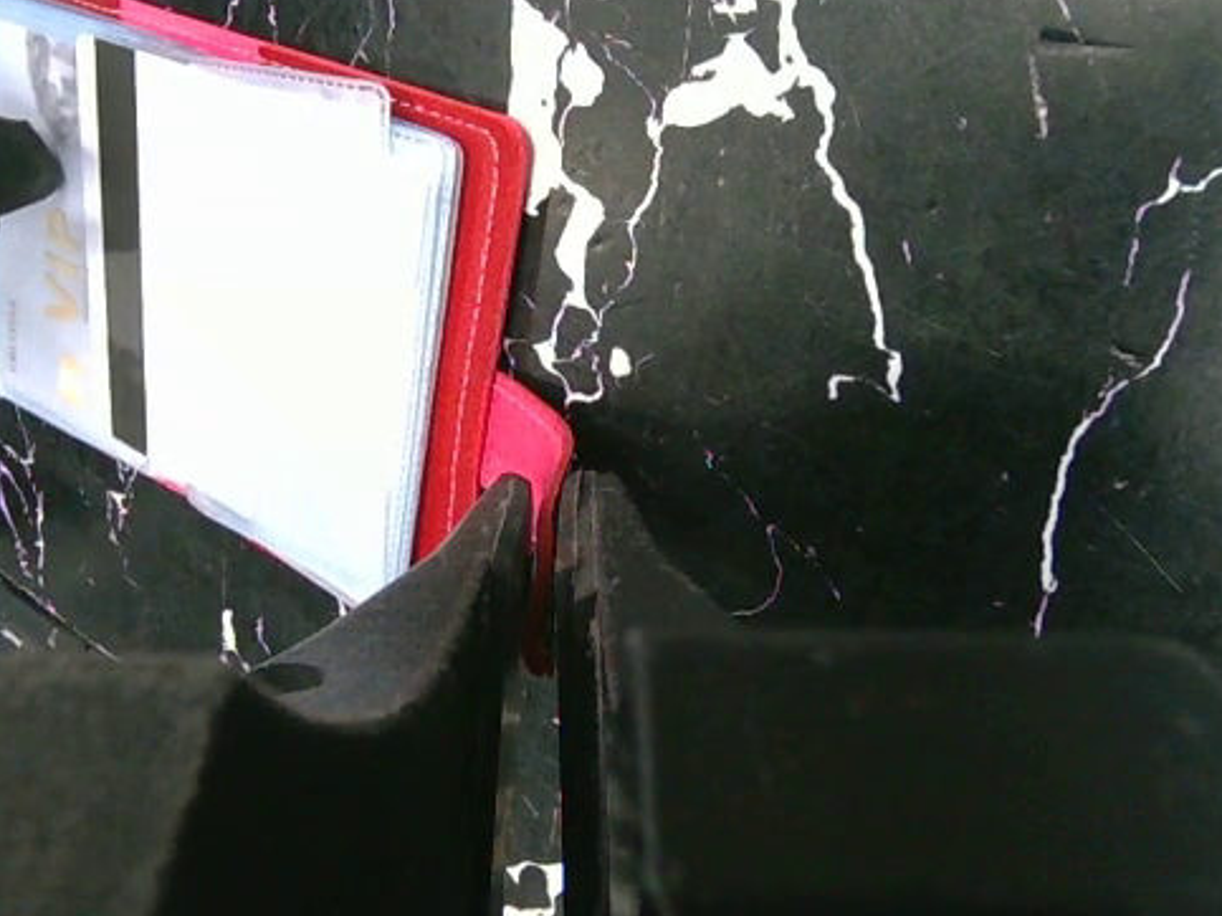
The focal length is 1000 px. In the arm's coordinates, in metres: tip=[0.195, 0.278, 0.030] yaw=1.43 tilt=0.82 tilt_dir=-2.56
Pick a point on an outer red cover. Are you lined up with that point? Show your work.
Outer red cover: pixel (492, 140)
Spot straight below the gripper: (607, 459)
Offset right in the picture: about -0.018 m
Offset up in the picture: about 0.050 m
Picture right, in the arm's axes = (cos(yaw), sin(yaw)) = (cos(1.43), sin(1.43)) = (0.140, 0.990)
Picture up, in the arm's axes = (-sin(yaw), cos(yaw)) = (-0.990, 0.140)
Move = offset right * picture right + offset up * picture up = -0.018 * (0.140, 0.990) + 0.050 * (-0.990, 0.140) = (-0.052, -0.011) m
New position = tip + move = (0.195, 0.278) + (-0.052, -0.011) = (0.143, 0.267) m
Distance to move = sqrt((-0.052)^2 + (-0.011)^2) = 0.053 m
Lined up (within 0.02 m)? 0.053 >= 0.02, so no
